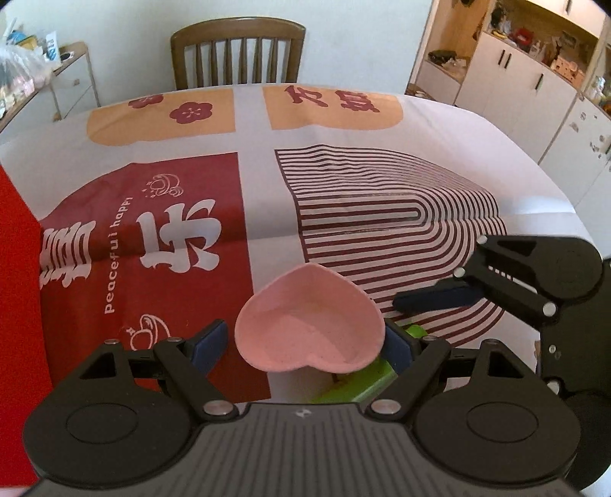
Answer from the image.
Q1. At what distance from the camera does pixel (291, 260) appear in mm?
A1. 188

Q2. Which is further off, pixel (102, 241) or pixel (364, 380)?
A2. pixel (102, 241)

Q3. Quick check: how far is pixel (291, 260) from pixel (360, 71) in mm?
A3. 1089

